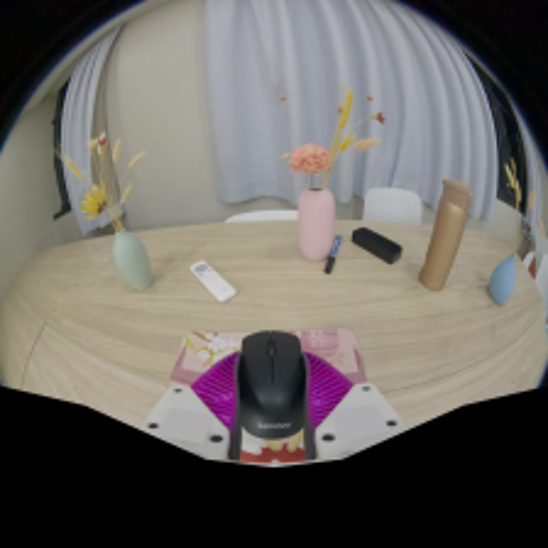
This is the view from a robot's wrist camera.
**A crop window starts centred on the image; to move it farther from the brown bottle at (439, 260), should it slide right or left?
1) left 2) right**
1

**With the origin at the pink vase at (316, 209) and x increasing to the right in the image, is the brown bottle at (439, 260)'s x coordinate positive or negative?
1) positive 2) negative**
1

